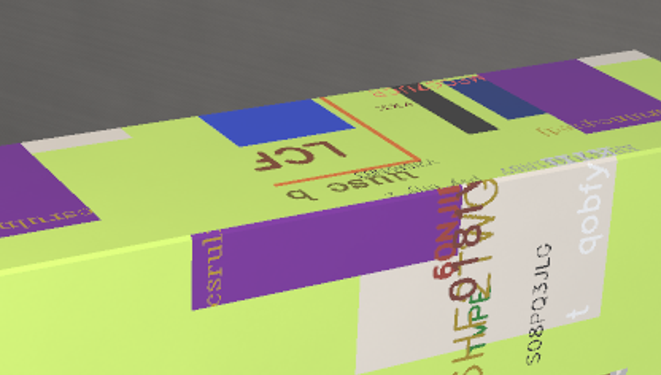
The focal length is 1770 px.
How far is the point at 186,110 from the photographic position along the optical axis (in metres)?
0.766

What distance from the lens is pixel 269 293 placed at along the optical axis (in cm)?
35.1

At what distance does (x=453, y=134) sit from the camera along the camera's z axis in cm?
39.4

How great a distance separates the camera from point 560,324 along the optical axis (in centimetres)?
39.5

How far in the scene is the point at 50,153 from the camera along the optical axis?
14.71 inches

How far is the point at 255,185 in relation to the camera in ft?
1.188

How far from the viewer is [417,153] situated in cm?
38.2
